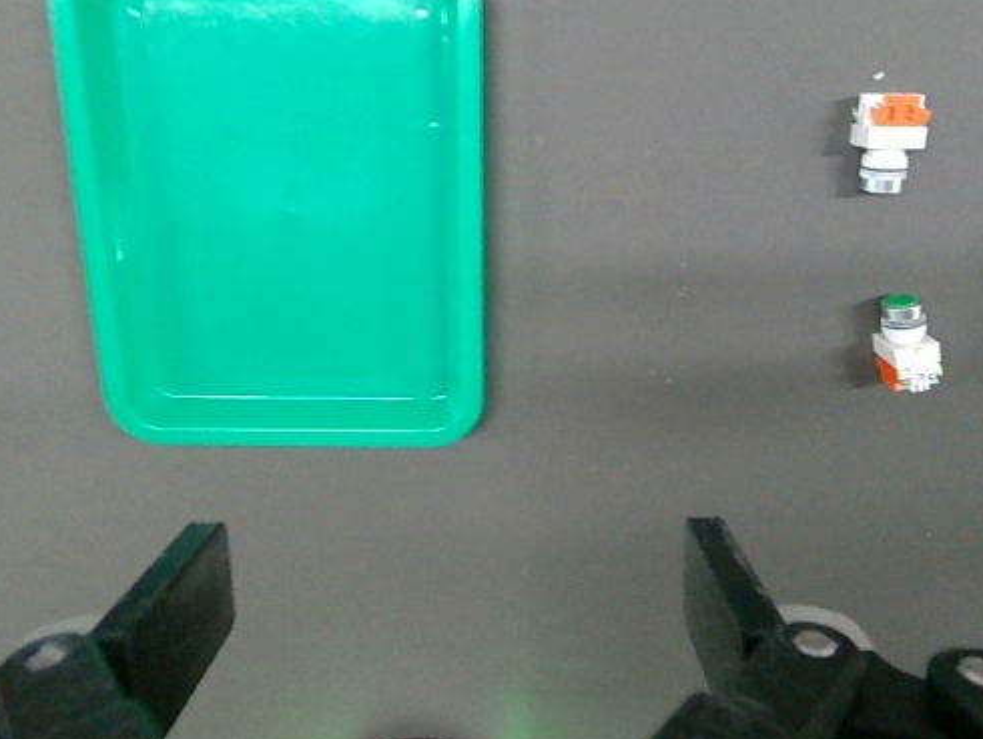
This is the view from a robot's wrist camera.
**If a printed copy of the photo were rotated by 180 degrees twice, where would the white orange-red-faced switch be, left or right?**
right

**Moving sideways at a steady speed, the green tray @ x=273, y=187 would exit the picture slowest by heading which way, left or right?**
right

